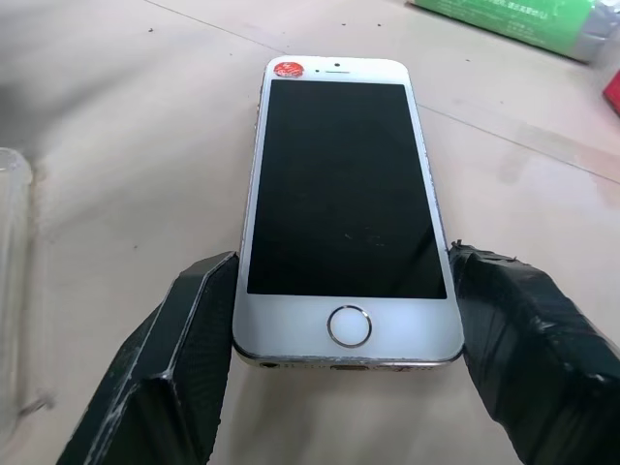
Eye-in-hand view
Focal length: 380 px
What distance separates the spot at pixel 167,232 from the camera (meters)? It's 0.140 m away.
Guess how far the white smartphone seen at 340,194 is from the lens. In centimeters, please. Its depth is about 11.4 cm.
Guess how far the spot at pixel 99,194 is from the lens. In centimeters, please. 15.2 cm from the camera.
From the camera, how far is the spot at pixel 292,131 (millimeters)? I'd say 130 mm.
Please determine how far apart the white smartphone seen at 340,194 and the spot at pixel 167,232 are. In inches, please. Estimated: 2.7 in.
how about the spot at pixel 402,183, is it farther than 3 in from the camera Yes
